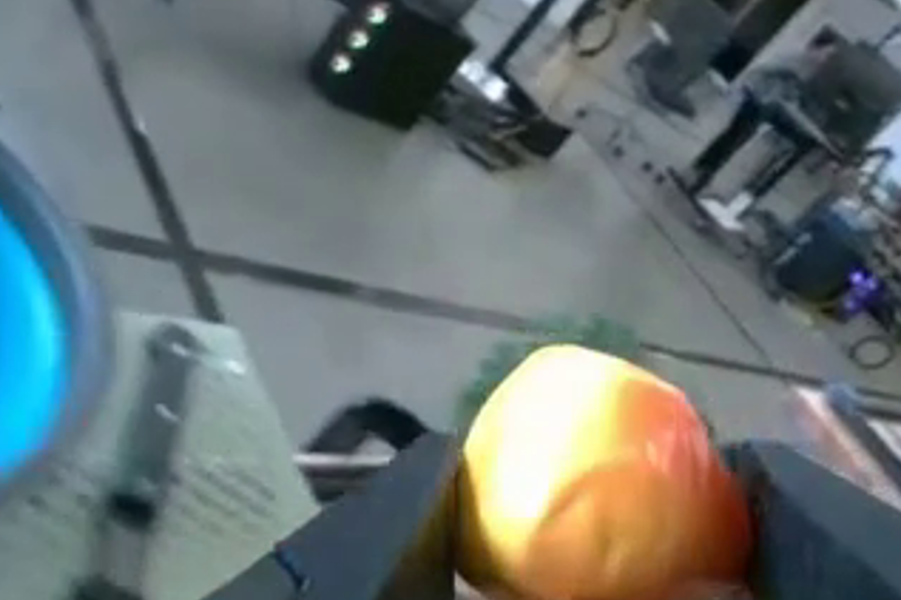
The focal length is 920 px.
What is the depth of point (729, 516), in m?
0.09
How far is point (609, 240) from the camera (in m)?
4.92
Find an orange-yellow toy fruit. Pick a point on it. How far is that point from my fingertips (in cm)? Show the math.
Where the fingertips would meet: at (593, 492), depth ≈ 11.0 cm
Orange-yellow toy fruit: at (586, 496), depth ≈ 8.4 cm
Ahead = object depth − fingertip depth = 8.4 − 11.0 = -2.6 cm
Right of the fingertips ≈ -0.3 cm
Down from the fingertips ≈ -0.4 cm
Distance = √(ahead² + right² + down²) = √((-2.6)² + (-0.3)² + (-0.4)²) = 2.6 cm
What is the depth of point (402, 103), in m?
3.91
